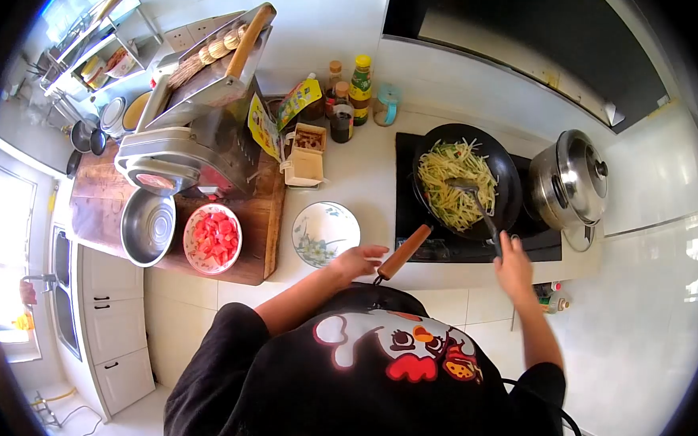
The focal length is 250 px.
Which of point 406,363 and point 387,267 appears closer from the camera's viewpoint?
point 406,363

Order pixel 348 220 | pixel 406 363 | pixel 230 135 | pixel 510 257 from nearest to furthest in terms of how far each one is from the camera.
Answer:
pixel 406 363, pixel 510 257, pixel 230 135, pixel 348 220

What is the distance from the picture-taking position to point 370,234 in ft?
2.17

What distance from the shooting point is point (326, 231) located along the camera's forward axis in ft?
2.23

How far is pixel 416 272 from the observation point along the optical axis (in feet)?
4.58

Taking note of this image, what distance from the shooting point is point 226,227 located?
0.58 metres

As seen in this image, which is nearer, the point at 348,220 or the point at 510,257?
the point at 510,257

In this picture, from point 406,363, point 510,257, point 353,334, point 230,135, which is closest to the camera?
point 406,363

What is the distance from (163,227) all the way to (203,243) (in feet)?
0.67

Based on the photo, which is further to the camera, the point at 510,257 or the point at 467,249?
the point at 467,249

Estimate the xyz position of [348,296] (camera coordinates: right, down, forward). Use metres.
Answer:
(-0.002, 0.145, 0.437)

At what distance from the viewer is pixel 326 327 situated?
9.14 inches

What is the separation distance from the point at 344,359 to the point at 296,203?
21.35 inches

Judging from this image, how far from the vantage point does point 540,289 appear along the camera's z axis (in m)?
1.25

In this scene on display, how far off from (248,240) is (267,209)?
0.10 meters

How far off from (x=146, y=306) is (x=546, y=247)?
224.8 centimetres

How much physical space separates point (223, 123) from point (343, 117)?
30.4 cm

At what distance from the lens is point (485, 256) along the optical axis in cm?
71.2

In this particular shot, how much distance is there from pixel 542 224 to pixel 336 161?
799mm

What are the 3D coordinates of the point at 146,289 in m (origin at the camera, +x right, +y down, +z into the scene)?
(-1.345, 0.469, 1.149)

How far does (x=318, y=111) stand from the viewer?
68.2 cm

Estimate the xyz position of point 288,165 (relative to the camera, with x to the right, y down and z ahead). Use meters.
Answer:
(-0.158, -0.137, 0.613)

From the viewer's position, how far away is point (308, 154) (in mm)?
675
